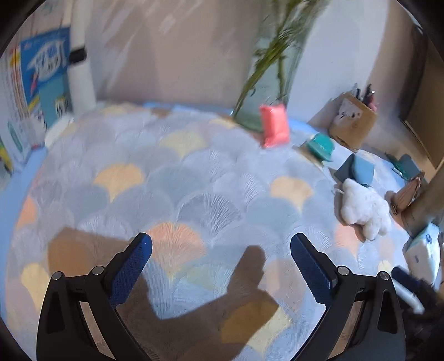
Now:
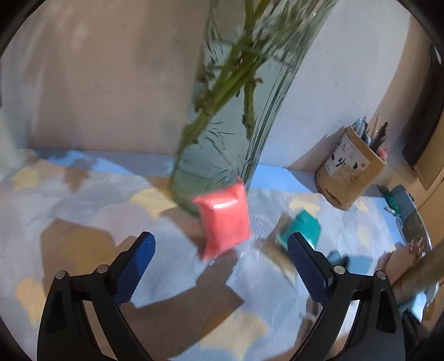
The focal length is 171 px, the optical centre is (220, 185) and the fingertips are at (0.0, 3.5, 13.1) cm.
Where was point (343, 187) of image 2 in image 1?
[348, 132]
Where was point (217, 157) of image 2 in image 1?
[263, 101]
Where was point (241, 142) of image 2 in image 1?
[277, 90]
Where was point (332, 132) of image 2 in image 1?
[335, 96]
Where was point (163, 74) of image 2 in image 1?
[227, 53]
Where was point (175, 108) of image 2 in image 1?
[235, 73]
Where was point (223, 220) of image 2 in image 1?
[275, 120]
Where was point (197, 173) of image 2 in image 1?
[252, 114]
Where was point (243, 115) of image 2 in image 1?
[278, 73]
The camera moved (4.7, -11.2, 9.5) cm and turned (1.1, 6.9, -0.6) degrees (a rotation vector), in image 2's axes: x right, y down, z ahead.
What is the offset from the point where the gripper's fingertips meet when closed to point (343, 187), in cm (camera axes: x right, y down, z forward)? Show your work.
Match in image 1: (348, 132)
Lens distortion: too large to triangulate
Estimated depth ≈ 22.6 cm
Right of the camera ≈ 20.3 cm
Down from the camera ≈ 0.5 cm
Offset = (right, down, depth) − fingertips = (20.3, 0.5, 22.6) − (0.0, 3.5, 13.1) = (20.3, -3.0, 9.5) cm
Would the fingertips close on that exact spot? no
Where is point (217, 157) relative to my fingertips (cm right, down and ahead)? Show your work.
Match in image 1: (263, 101)
Lens distortion: too large to triangulate
Estimated depth ≈ 16.2 cm
Right of the camera = (x − centre x) × depth ÷ focal length = (217 − 220) × 16.2 ÷ 171 = -0.3 cm
Down from the camera = (y − centre y) × depth ÷ focal length = (157 − 185) × 16.2 ÷ 171 = -2.7 cm
Offset = (right, down, depth) − fingertips = (-0.3, -2.7, 16.2) − (0.0, 3.5, 13.1) = (-0.3, -6.2, 3.1) cm
Would the fingertips close on that exact spot? no
